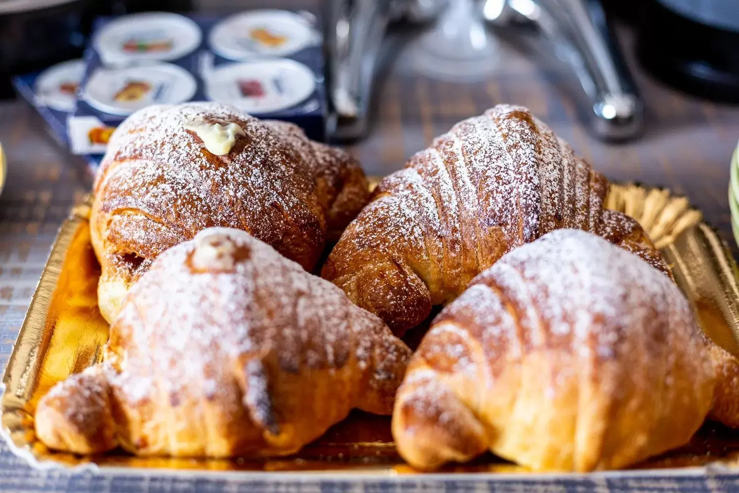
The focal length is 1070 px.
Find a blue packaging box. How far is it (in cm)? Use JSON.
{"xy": [199, 70], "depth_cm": 62.0}
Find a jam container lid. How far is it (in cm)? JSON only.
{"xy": [138, 87], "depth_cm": 59.9}
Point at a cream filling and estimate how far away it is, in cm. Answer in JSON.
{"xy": [216, 135], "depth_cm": 42.7}
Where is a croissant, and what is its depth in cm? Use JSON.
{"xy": [224, 358], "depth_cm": 37.0}
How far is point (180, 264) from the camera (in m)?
0.386
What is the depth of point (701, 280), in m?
0.466
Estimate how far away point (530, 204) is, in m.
0.417
